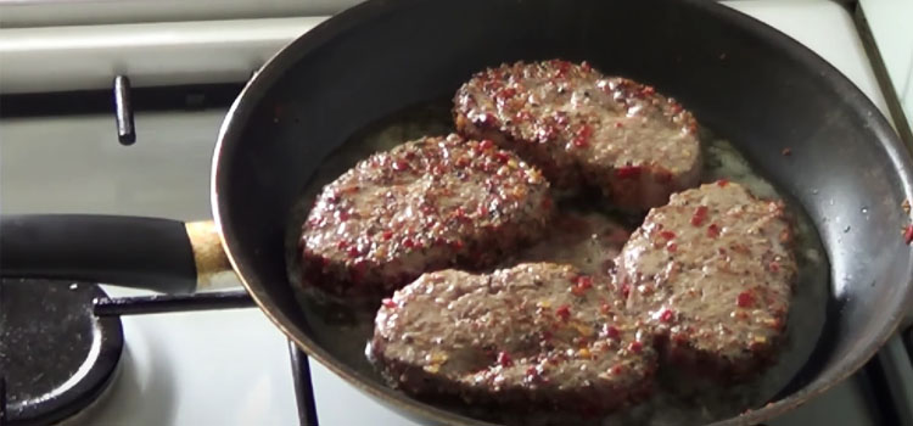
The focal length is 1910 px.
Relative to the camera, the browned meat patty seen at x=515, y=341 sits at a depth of 68.5 centimeters.
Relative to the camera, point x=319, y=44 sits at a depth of 76.9 centimeters.
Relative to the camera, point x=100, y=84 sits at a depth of 81.8 centimeters.
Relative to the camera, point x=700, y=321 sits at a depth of 69.9 centimeters.
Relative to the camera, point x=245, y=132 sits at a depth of 73.3 centimeters.
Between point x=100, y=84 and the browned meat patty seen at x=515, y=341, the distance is 24.1 centimeters.
